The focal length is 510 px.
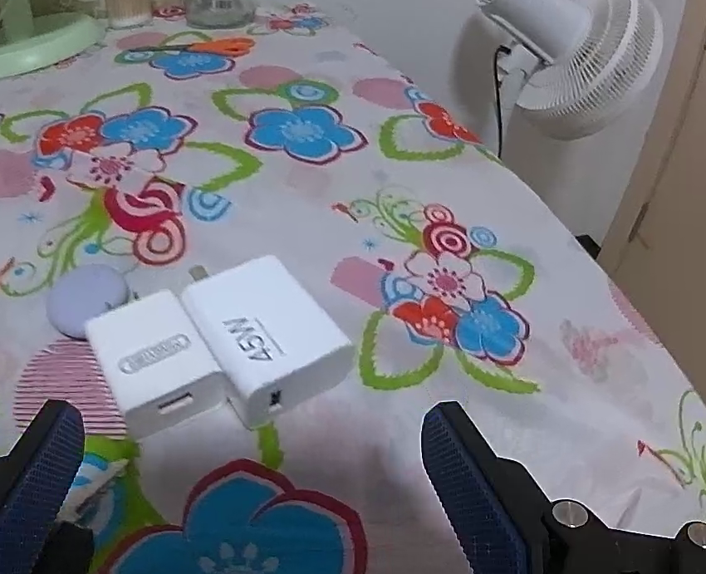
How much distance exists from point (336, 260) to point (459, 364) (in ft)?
0.267

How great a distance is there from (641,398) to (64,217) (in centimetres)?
31.1

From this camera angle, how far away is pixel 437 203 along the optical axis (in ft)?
0.954

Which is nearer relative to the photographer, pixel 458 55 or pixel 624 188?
pixel 458 55

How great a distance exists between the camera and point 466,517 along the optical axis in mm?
94

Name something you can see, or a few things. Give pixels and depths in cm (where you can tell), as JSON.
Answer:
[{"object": "lilac round case", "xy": [88, 309]}, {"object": "smaller charger", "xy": [152, 373], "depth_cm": 16.3}, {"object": "table", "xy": [630, 369], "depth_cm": 21.8}]

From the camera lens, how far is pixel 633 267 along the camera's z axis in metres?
1.228

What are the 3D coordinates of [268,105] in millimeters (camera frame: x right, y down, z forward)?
(-60, -136, 362)

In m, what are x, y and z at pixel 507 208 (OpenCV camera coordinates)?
(0.094, -0.046, 0.297)

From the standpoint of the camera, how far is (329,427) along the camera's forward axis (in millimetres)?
184

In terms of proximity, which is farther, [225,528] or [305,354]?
[305,354]

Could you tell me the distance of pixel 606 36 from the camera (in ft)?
1.872

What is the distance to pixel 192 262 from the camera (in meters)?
0.236

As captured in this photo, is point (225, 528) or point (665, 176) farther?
point (665, 176)

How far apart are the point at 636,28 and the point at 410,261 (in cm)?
55.5

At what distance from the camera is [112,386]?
0.157 metres

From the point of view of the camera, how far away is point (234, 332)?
17.8 centimetres

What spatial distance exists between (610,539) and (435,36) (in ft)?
2.717
